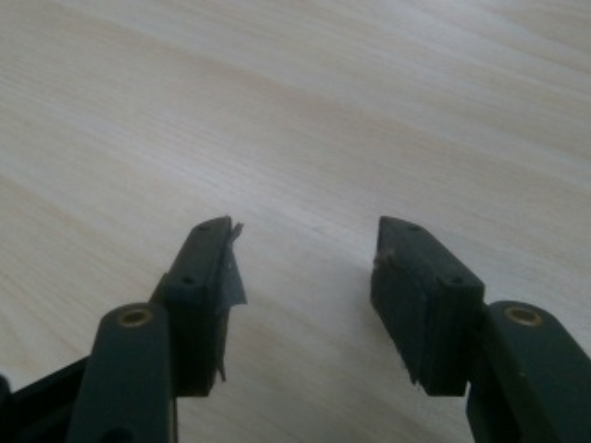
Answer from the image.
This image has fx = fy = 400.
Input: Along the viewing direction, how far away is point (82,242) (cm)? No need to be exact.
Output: 15 cm.
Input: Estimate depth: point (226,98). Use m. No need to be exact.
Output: 0.17 m.
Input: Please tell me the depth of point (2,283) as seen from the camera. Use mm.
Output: 152 mm.
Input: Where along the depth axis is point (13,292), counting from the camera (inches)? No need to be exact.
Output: 6 in.
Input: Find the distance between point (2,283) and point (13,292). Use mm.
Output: 7 mm.
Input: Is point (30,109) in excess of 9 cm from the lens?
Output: Yep.
